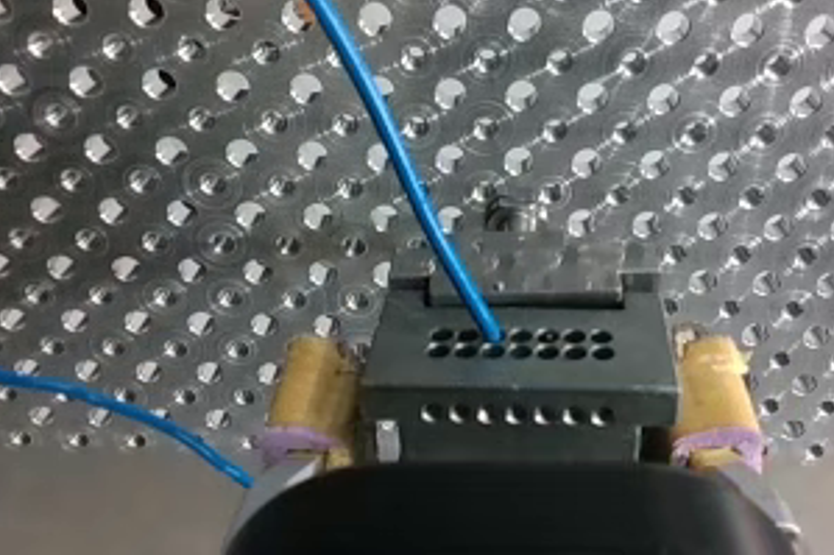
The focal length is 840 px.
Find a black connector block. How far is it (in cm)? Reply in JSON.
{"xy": [514, 375], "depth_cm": 11.3}
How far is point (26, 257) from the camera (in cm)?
25.7
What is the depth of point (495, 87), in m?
0.232
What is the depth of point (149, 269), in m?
0.259
